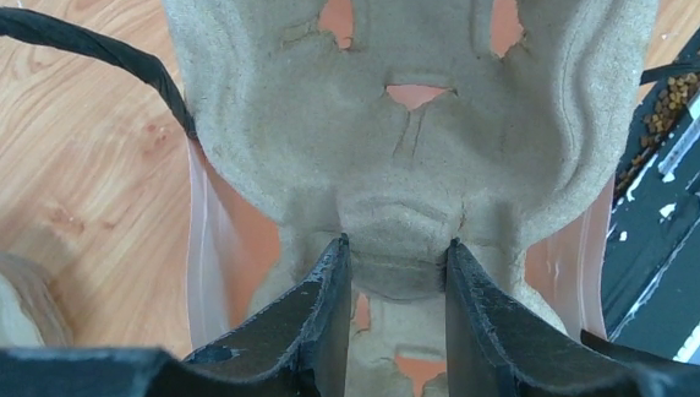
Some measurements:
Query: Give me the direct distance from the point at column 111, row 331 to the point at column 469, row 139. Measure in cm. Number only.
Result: 35.4
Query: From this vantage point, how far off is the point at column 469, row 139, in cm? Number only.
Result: 14.8
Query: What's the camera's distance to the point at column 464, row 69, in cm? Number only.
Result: 15.1
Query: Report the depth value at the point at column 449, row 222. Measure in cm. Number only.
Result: 13.8
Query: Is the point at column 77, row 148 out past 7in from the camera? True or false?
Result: true
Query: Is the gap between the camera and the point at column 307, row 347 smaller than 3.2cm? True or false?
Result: false
